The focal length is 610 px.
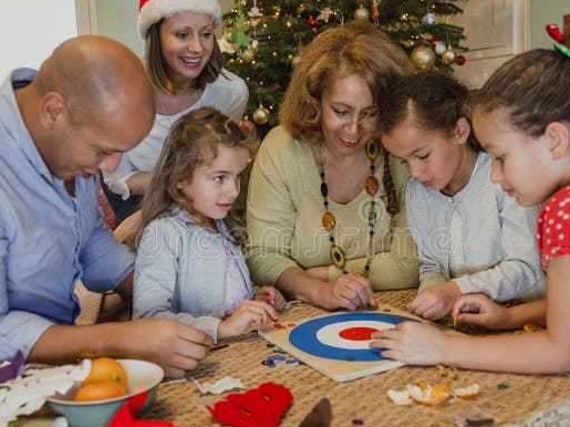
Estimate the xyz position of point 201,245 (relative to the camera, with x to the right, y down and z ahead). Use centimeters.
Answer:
(-20, 8, 145)

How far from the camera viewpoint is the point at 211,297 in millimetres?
1449

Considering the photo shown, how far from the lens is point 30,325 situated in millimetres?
1009

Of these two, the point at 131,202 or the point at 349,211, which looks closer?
the point at 349,211

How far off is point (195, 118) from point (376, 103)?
1.49ft

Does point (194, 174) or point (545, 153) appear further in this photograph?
point (194, 174)

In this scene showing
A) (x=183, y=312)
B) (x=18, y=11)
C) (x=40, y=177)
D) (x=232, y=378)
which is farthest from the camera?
(x=18, y=11)

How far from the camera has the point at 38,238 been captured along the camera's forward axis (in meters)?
1.13

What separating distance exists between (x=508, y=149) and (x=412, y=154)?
365 mm

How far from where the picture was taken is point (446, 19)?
4045mm

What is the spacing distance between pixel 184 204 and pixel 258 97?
6.00 ft

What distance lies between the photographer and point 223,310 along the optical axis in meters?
1.46

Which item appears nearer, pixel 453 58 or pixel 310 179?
pixel 310 179

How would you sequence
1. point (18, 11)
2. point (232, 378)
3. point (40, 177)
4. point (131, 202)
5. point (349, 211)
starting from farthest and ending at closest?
point (18, 11) → point (131, 202) → point (349, 211) → point (40, 177) → point (232, 378)

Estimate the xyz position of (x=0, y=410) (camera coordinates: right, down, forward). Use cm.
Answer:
(-36, 25, 79)

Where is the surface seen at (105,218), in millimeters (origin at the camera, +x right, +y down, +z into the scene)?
(-674, 19, 2319)

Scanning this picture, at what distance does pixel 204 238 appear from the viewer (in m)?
1.46

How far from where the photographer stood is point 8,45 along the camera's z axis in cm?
423

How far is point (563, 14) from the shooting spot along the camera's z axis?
3411 mm

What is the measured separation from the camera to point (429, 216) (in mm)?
1495

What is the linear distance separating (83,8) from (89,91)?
12.2 ft

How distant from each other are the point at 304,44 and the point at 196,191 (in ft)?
6.23

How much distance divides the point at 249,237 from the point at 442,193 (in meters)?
0.56
